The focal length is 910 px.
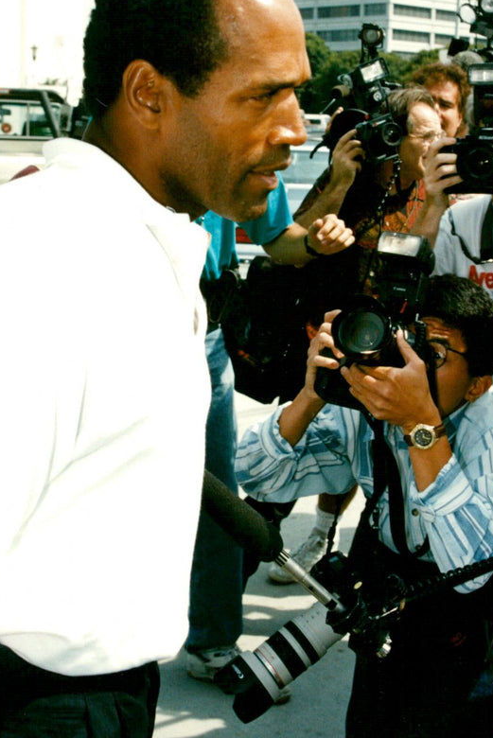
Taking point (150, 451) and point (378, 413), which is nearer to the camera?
point (150, 451)

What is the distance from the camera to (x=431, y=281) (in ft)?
6.93

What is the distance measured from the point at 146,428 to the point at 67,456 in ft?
0.29

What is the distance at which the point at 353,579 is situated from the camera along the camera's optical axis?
1.84m

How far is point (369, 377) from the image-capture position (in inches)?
71.5

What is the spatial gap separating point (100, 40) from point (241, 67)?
0.21 m

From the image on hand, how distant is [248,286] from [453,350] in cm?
83

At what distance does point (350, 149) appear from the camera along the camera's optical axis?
2848mm

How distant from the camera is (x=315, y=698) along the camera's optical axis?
2859mm

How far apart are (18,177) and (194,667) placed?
211cm

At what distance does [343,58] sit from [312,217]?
77605 mm

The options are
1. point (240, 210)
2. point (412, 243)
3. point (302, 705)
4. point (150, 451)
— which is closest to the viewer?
point (150, 451)

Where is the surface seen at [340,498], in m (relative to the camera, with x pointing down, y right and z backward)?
(0.46, 0.33, -3.32)

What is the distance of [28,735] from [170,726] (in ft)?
5.69

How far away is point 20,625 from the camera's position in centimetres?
102

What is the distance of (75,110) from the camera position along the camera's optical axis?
7.34ft

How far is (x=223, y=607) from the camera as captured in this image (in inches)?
115

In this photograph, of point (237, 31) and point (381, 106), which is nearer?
point (237, 31)

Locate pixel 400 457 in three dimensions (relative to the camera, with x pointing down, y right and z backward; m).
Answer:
(0.20, 0.35, -2.09)

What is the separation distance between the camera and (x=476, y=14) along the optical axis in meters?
3.34

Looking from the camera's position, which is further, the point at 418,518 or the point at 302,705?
the point at 302,705

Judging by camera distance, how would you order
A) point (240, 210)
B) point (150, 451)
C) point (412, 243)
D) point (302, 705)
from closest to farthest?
point (150, 451), point (240, 210), point (412, 243), point (302, 705)

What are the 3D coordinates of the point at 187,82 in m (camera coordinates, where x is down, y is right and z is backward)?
(-0.36, -0.07, -1.13)
